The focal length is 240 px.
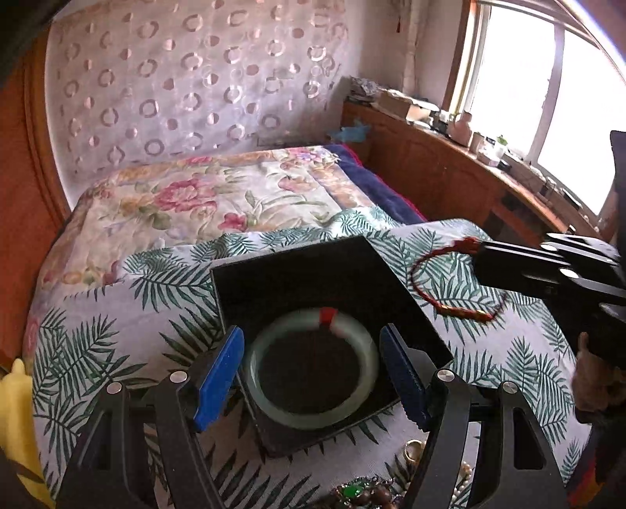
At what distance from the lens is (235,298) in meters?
0.17

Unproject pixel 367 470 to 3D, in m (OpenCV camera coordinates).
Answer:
(0.039, 0.144, 0.122)

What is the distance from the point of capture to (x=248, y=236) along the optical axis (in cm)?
65.3

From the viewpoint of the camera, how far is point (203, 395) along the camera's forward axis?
2.54 inches

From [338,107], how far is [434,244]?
1.99 metres

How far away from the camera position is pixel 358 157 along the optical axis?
1660 mm

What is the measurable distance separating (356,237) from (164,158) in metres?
1.90

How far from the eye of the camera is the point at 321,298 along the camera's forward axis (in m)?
0.21

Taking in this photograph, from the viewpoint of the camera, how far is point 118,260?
20.90 inches

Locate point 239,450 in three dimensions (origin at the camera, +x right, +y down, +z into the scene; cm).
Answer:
(-5.0, 12.5, 12.4)

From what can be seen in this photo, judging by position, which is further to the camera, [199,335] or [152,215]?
[152,215]

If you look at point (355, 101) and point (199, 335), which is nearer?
point (199, 335)

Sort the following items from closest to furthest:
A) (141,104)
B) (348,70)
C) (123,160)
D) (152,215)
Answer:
1. (152,215)
2. (141,104)
3. (123,160)
4. (348,70)

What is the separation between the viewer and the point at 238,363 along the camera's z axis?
0.10 meters

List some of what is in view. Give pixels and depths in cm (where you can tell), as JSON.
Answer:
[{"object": "pale green jade bangle", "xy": [372, 364]}, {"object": "floral quilt", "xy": [204, 204], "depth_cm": 77.8}, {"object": "ring", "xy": [415, 450]}, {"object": "open black box", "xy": [297, 274], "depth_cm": 19.1}]

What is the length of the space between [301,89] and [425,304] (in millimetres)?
1946

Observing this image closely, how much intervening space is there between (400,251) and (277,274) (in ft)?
0.56

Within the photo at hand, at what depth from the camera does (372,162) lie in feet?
5.62
